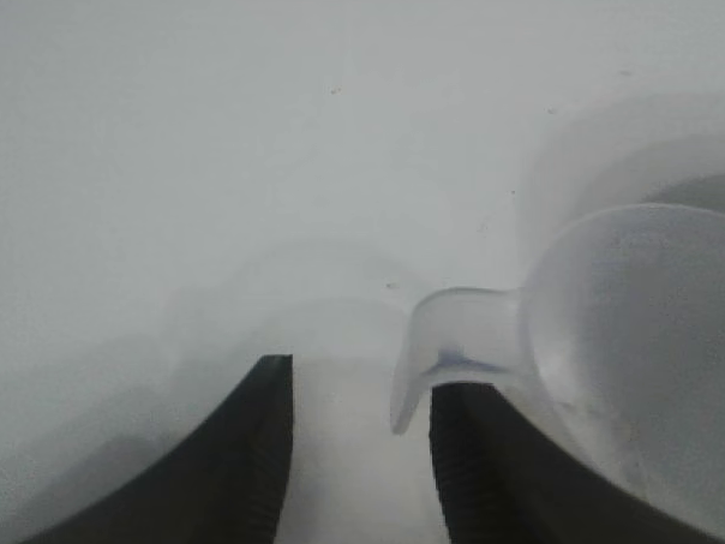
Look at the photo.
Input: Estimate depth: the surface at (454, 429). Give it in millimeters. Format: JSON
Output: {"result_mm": 96}
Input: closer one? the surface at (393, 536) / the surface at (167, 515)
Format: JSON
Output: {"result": "surface at (167, 515)"}
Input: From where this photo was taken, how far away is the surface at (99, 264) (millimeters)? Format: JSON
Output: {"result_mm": 199}
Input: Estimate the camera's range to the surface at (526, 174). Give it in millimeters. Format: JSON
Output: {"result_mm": 238}
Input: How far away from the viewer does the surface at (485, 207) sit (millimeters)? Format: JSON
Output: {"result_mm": 224}
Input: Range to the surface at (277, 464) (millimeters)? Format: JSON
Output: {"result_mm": 99}
